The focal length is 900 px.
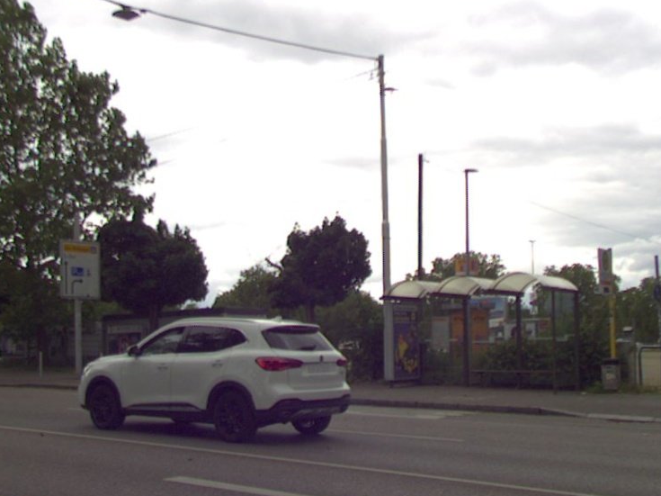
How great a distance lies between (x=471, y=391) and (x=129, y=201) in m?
16.1

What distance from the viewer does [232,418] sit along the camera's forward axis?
11696 mm

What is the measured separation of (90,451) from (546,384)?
14.5 metres

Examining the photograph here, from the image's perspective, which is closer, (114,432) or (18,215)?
(114,432)

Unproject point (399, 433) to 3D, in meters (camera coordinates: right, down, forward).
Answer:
(1.02, 2.67, 13.18)

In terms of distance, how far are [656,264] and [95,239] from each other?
18.7 meters

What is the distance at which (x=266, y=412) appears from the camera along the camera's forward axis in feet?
37.3

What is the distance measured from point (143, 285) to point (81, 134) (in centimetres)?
760

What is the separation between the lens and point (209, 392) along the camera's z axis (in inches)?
469

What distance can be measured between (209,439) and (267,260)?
50.0 ft

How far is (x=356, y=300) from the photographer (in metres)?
25.5

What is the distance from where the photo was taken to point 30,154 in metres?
33.1

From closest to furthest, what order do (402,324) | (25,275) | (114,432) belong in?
(114,432) < (402,324) < (25,275)

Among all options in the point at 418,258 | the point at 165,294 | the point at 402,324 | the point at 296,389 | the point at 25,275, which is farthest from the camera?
the point at 25,275

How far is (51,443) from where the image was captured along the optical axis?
11489 millimetres

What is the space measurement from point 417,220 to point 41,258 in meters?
14.8

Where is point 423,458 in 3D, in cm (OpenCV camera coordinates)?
(105, 234, 1016)

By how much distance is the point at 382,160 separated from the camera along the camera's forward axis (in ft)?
83.2

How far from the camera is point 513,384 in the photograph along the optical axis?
75.9 ft

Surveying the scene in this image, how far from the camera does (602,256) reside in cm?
2094

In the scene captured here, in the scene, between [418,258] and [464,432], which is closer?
[464,432]

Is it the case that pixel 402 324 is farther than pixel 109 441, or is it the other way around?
pixel 402 324

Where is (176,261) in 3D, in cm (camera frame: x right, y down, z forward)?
(-526, 46, 3041)
